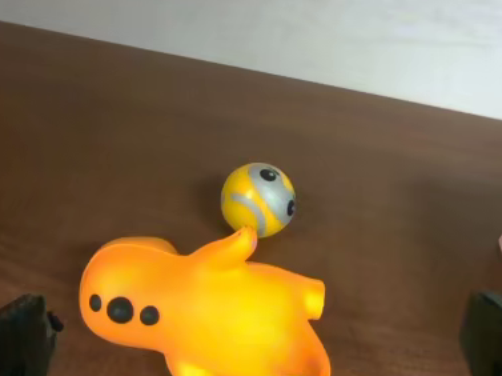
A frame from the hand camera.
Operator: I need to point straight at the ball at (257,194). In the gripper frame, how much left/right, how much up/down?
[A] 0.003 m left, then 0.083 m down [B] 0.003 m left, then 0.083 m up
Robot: A
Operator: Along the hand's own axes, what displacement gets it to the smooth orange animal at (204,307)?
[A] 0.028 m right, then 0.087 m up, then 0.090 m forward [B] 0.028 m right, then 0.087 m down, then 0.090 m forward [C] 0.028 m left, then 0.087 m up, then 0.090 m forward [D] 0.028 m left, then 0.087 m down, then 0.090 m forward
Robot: D
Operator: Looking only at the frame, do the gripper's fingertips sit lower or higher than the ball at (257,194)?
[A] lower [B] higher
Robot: A
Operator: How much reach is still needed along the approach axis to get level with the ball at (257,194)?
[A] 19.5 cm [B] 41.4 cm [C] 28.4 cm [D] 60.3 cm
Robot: A
